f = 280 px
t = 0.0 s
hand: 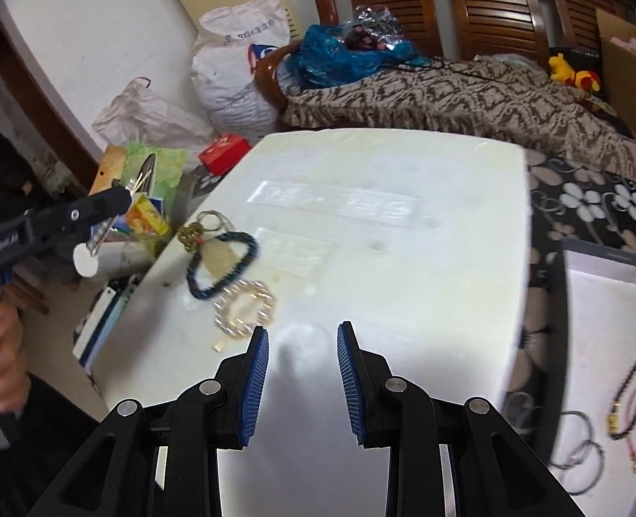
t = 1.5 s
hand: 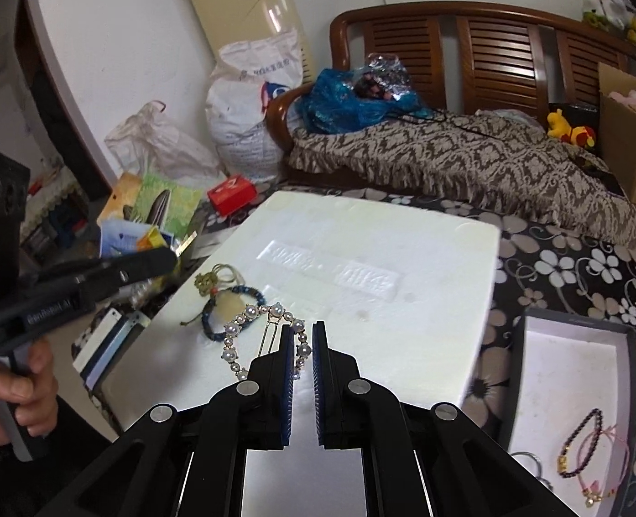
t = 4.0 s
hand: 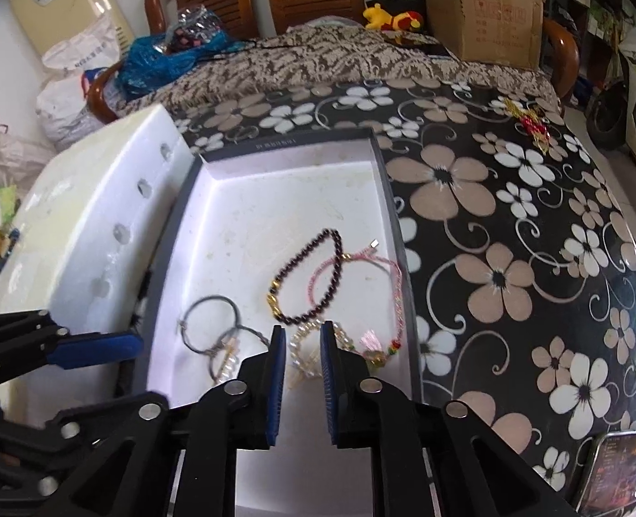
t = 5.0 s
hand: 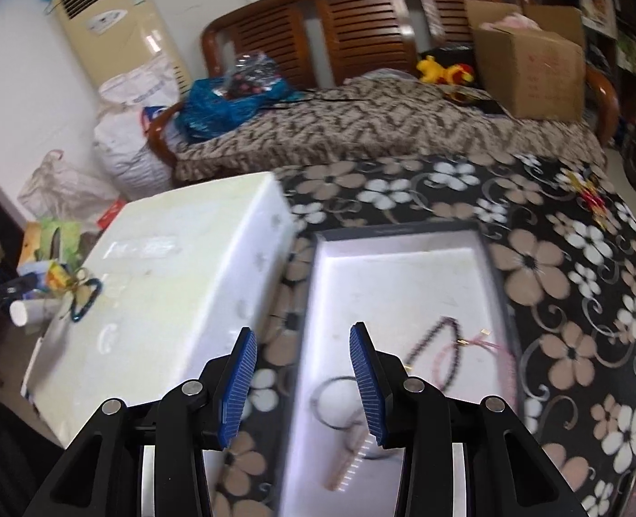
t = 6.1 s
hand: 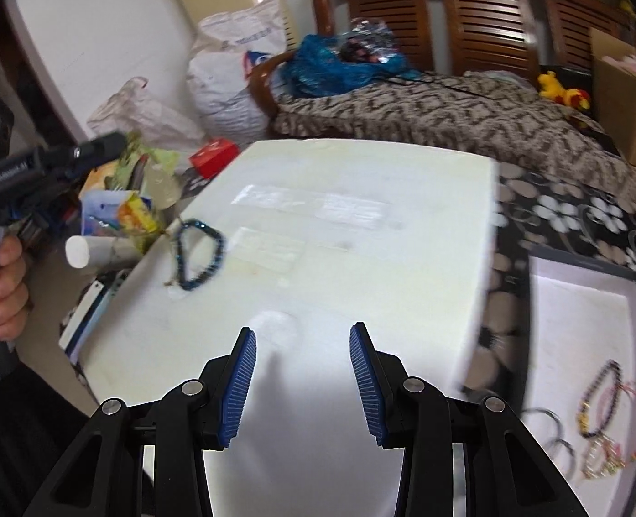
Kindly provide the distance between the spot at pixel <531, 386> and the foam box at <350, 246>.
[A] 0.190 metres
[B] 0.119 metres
A
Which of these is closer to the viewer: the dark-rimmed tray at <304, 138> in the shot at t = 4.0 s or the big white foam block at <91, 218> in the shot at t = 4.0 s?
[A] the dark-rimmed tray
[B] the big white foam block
B
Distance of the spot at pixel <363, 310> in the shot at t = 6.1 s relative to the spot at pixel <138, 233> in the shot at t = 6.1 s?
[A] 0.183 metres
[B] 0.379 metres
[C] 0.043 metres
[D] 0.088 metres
B
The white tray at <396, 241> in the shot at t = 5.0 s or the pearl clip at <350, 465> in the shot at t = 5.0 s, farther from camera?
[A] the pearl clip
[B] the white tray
B
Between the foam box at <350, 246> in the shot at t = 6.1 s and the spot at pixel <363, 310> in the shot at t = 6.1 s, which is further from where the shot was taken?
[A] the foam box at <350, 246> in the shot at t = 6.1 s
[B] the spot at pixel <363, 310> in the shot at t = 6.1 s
A
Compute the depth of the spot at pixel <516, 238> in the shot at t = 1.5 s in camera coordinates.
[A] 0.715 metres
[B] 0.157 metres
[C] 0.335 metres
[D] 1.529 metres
C
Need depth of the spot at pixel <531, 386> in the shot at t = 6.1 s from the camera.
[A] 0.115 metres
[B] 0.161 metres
B
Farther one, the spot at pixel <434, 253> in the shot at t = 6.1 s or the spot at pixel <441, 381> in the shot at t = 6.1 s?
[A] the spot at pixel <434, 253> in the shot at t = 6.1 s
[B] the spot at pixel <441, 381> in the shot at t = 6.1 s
A
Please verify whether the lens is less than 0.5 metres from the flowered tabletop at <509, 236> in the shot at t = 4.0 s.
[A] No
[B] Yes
B
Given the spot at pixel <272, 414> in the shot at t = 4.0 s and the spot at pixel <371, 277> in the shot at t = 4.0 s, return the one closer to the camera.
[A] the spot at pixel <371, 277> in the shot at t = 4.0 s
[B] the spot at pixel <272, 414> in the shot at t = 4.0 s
B
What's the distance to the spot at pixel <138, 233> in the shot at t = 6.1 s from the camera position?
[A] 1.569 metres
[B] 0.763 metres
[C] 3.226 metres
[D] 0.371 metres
D
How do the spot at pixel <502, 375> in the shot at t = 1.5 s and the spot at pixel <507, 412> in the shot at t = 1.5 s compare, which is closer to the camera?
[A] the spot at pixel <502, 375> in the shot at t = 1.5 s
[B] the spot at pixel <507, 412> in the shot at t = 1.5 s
B
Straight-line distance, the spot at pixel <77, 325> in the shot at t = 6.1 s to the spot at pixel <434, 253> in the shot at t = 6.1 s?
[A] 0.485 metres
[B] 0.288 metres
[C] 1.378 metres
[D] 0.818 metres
A
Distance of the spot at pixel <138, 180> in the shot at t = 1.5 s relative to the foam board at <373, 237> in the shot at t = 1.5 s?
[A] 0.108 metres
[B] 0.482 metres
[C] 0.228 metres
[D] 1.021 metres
B
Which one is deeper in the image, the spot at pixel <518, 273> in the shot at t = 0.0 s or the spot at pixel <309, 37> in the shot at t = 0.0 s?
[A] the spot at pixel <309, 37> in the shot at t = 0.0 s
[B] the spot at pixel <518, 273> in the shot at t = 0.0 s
A
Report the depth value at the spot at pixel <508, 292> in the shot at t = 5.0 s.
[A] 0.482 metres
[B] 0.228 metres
B
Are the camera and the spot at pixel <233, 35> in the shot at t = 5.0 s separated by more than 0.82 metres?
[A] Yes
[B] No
A
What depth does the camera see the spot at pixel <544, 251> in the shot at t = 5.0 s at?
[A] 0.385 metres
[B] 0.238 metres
B
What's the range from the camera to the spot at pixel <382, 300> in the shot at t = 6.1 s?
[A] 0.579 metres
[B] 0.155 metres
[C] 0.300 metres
B
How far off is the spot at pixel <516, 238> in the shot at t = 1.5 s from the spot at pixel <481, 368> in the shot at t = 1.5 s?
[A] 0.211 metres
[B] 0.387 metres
A
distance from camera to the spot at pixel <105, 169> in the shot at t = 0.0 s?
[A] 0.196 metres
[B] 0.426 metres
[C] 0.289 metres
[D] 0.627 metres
B
